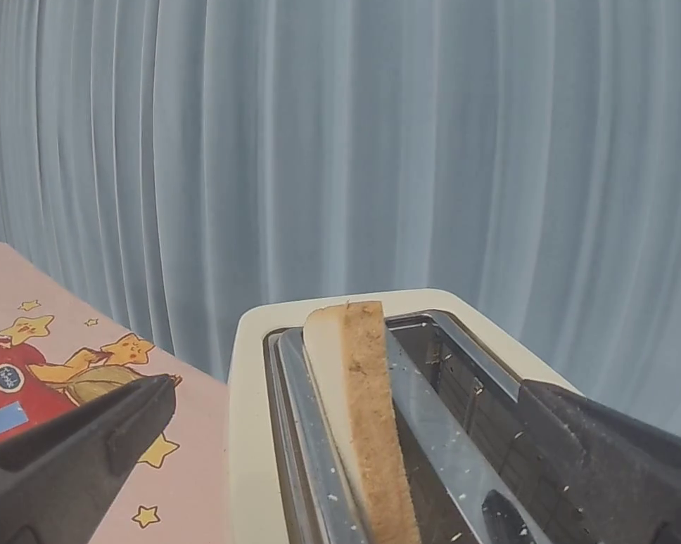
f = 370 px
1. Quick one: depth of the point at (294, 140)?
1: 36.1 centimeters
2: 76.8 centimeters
2
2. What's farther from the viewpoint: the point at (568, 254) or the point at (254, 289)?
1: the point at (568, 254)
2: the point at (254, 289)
2
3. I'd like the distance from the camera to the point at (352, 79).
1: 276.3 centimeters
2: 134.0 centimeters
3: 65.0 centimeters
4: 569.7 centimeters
3
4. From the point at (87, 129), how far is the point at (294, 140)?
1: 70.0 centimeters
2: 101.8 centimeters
2
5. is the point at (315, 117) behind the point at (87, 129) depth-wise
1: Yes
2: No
2
